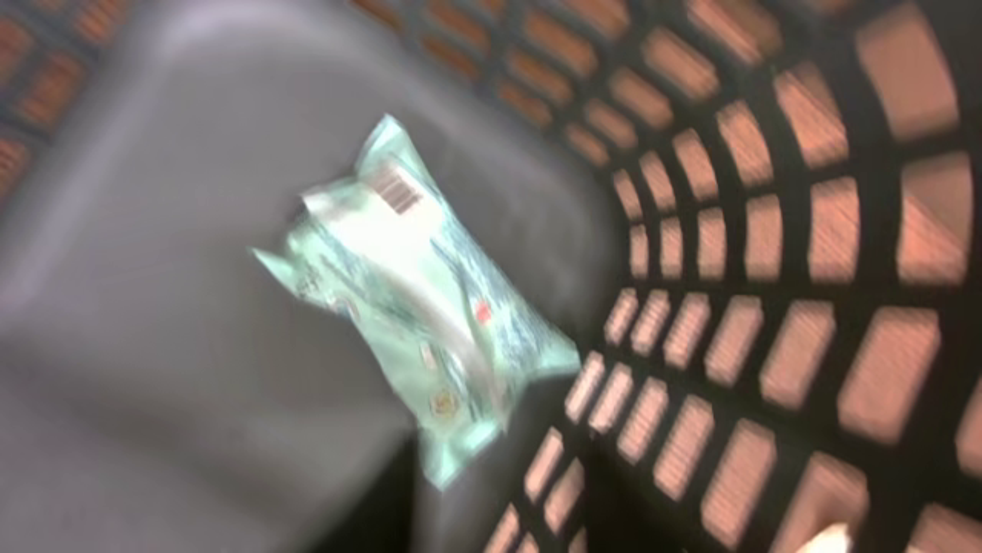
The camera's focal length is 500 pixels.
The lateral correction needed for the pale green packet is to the left.
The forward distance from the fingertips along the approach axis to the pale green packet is 9.9 cm.
